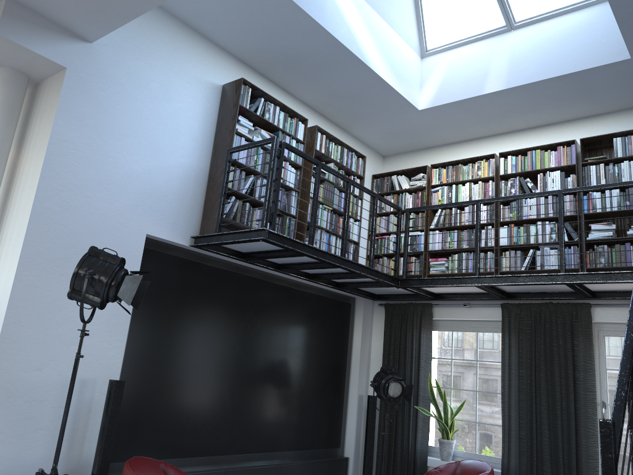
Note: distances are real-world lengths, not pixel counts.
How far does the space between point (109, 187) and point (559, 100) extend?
4.73 metres

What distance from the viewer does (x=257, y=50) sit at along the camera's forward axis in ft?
18.5

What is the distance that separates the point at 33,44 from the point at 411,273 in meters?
4.75

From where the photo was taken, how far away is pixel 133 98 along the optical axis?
187 inches

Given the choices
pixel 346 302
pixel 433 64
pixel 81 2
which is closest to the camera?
pixel 81 2

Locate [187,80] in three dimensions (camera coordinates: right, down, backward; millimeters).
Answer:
(-1236, -1293, -5255)

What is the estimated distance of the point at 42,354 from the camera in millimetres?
3949

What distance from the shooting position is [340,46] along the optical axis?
5410 millimetres

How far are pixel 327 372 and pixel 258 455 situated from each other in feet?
4.50

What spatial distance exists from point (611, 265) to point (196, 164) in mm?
4207

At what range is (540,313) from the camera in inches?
234

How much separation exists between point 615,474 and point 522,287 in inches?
170

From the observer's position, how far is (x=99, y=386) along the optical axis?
426cm

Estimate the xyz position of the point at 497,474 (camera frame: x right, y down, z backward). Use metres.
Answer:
(1.92, 2.74, -5.80)

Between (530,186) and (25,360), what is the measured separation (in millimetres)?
5243

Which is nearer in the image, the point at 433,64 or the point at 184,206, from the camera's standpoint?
the point at 184,206

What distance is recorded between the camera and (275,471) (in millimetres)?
5695

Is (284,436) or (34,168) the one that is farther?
(284,436)

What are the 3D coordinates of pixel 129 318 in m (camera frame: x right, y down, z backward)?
(-1.54, 0.85, -4.52)

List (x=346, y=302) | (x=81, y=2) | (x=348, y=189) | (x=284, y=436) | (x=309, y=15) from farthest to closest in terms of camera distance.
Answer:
(x=346, y=302) → (x=284, y=436) → (x=348, y=189) → (x=309, y=15) → (x=81, y=2)

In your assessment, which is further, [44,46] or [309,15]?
[309,15]

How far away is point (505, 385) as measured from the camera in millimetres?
5958

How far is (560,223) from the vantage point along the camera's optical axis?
17.2ft
